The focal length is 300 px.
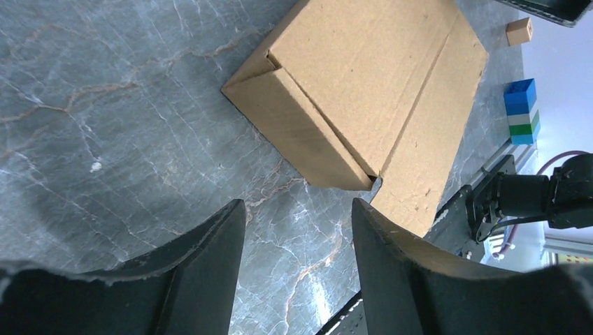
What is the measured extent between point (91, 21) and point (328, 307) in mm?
224

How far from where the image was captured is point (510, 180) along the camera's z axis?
0.428m

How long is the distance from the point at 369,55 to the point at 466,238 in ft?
1.060

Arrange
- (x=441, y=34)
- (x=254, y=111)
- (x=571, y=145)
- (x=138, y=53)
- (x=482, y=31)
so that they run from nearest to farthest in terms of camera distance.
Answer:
(x=138, y=53) → (x=254, y=111) → (x=441, y=34) → (x=482, y=31) → (x=571, y=145)

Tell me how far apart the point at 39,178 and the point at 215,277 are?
8.5 cm

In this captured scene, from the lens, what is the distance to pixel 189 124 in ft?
0.518

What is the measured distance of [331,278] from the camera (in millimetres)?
229

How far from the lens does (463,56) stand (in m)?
0.232

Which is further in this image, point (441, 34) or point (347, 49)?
point (441, 34)

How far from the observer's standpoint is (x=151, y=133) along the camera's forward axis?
5.74 inches

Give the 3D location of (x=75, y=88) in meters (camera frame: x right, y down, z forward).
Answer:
(-0.095, -0.034, 0.126)

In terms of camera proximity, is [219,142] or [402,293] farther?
[219,142]

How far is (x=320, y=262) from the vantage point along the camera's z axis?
0.221m

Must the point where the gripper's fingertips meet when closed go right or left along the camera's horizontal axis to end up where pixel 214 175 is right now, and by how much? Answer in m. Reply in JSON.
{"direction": "left", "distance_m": 0.046}

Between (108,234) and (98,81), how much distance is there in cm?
6.8

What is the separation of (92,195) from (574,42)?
775 mm

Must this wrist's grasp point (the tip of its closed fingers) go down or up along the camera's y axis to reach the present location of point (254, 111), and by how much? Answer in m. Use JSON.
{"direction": "up", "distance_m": 0.050}

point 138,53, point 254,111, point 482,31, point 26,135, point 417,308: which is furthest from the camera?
point 482,31

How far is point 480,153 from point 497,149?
8.1cm

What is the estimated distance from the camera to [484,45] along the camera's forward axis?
44.6 centimetres

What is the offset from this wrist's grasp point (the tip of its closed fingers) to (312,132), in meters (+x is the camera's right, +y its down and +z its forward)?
(0.007, -0.037, 0.004)

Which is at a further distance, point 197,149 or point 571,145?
point 571,145

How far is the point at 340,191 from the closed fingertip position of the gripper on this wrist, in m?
0.092

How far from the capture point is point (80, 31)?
127 mm

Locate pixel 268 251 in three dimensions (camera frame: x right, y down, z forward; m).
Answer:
(-0.021, 0.053, 0.192)

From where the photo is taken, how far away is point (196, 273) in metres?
0.080

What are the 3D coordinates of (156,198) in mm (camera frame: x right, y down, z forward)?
(-71, 15, 148)
